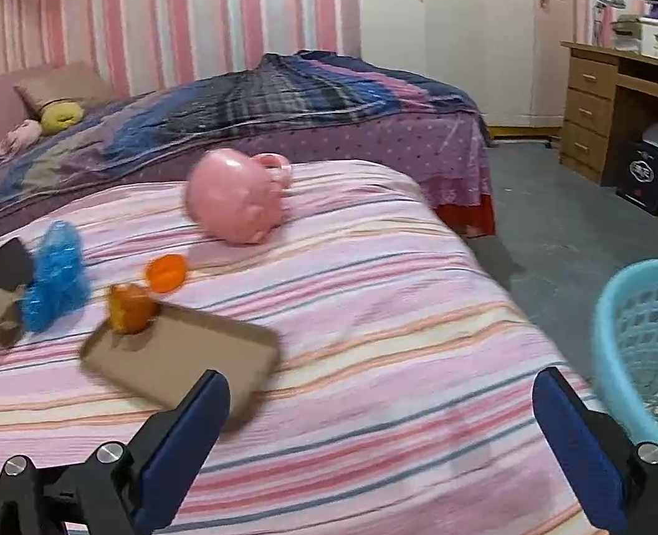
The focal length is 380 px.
**How far is the pink striped bed at 379,345 from me, looking through this camera?
A: 4 in B: 13 in C: 9 in D: 6 in**
C: 9 in

**The pink piggy mug at 236,196 further away than the surface at 190,343?
A: Yes B: No**
A: Yes

**Can you tell if the blue crumpled wrapper at 55,277 is closer to the camera than the surface at 288,30?
A: No B: Yes**
B: Yes

**Which is nearest the camera out of the surface at 431,66 and the surface at 255,412?
A: the surface at 431,66 B: the surface at 255,412**
B: the surface at 255,412

**Find the distance between the surface at 540,128 and the camera.
A: 25 in B: 48 in C: 92 in**
C: 92 in

